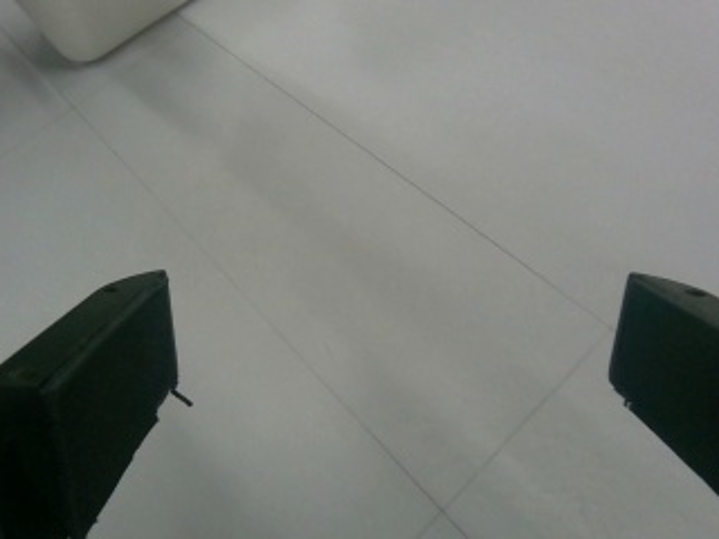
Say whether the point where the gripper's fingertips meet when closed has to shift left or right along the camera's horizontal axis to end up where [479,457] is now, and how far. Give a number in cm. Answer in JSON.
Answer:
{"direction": "right", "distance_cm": 3.7}

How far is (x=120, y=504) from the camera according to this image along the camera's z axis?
0.605 ft

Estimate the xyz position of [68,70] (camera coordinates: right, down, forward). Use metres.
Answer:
(-0.191, -0.130, 0.313)

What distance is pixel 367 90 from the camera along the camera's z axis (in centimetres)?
26.5

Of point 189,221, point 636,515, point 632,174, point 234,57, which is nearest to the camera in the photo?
point 636,515

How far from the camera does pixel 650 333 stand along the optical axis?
0.285ft

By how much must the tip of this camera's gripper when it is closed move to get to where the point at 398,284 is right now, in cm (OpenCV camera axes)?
(1.1, 0.0, 9.7)

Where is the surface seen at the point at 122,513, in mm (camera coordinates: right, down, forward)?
(-90, 93, 183)

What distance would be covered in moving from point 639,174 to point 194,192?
0.21 metres

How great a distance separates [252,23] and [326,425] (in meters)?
0.25

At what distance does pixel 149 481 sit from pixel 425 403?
11.1cm

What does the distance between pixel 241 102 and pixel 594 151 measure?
186 mm

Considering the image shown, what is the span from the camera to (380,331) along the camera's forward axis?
20.1 centimetres

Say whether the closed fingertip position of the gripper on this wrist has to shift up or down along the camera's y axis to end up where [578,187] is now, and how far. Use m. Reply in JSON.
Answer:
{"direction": "up", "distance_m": 0.043}

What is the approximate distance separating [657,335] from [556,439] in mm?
102

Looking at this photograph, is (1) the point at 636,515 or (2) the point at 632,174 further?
(2) the point at 632,174

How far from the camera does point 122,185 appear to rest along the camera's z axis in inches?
10.24

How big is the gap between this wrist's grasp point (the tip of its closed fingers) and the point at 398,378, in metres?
0.09

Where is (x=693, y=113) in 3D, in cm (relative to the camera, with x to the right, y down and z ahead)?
(15.3, -7.2, 22.7)

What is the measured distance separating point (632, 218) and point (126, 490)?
9.14 inches

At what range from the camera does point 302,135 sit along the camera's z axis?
0.26m

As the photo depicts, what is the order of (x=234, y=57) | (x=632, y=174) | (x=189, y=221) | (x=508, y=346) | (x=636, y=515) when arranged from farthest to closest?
(x=234, y=57) > (x=189, y=221) > (x=632, y=174) > (x=508, y=346) > (x=636, y=515)

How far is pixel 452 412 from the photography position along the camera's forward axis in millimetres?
183

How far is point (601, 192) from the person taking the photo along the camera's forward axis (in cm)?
21.5

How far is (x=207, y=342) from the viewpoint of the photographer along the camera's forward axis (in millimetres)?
210

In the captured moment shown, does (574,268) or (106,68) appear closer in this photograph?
(574,268)
